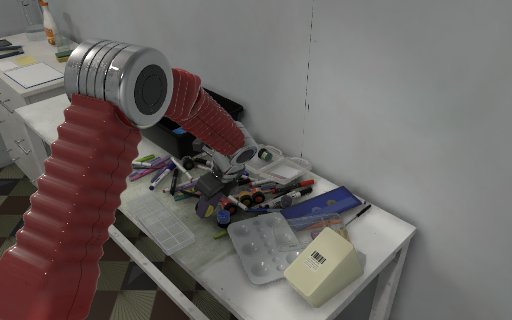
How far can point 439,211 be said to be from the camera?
1.051 meters

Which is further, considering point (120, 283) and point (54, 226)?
point (120, 283)

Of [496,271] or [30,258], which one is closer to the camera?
[30,258]

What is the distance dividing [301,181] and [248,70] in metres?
0.402

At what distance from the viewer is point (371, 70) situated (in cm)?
102.9

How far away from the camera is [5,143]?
258.1cm

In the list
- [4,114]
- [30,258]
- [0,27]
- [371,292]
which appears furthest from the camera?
[0,27]

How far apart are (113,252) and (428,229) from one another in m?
1.547

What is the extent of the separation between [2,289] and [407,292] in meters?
1.095

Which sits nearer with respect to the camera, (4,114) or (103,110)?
(103,110)

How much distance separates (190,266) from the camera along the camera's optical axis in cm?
100.7

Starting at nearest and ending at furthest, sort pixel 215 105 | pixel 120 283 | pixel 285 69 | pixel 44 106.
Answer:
pixel 215 105 → pixel 285 69 → pixel 44 106 → pixel 120 283

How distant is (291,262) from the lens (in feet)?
3.315

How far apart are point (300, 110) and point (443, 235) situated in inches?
20.66

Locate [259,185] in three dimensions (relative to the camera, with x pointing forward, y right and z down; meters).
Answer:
(1.262, 0.011, 0.077)

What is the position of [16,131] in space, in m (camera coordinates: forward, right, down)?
(2.181, -1.252, -0.149)

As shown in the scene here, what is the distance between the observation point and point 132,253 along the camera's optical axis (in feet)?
5.754

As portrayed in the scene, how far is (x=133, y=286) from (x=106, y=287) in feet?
0.401

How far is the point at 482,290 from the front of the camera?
3.456ft

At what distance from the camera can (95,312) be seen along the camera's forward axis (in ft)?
5.878

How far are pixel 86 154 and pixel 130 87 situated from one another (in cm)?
9.6

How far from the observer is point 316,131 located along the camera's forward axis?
1250 mm

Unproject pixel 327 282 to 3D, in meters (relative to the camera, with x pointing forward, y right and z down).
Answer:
(0.878, 0.150, 0.258)
